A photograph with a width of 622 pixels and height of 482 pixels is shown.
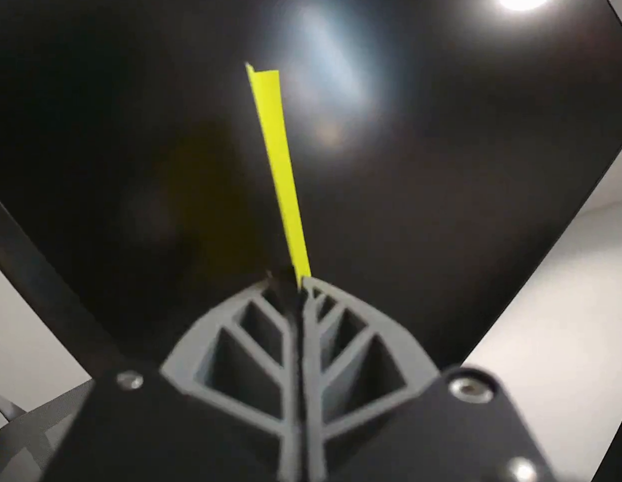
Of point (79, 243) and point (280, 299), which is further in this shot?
point (79, 243)

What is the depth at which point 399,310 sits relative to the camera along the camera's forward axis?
0.734ft

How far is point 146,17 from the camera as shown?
0.569 ft

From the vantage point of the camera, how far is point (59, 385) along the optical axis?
2092 millimetres

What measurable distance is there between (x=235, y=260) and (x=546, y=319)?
2.234 m

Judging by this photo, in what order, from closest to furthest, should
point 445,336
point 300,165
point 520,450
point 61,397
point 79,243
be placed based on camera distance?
point 520,450 < point 79,243 < point 300,165 < point 445,336 < point 61,397

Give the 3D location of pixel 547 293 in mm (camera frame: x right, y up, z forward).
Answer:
(1107, -265, 2290)

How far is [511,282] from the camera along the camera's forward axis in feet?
0.819

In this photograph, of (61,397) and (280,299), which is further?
(61,397)

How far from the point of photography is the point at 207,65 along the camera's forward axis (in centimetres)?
18.4

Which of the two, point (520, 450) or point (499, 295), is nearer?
point (520, 450)

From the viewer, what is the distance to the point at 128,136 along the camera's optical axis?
174 mm

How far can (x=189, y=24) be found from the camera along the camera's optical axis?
180mm

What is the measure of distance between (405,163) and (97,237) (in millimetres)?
135

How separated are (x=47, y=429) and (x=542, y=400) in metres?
1.576

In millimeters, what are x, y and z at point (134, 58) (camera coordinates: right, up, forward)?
(-67, 68, 173)

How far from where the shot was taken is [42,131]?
16.2 centimetres

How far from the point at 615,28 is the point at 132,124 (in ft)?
0.995

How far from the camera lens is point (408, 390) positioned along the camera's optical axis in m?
0.077

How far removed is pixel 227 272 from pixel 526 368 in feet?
6.725

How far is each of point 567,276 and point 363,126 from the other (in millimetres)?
2374

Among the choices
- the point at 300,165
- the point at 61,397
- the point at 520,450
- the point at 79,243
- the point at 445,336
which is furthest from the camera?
the point at 61,397

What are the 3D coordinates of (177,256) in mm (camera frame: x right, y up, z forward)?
(-50, -7, 184)
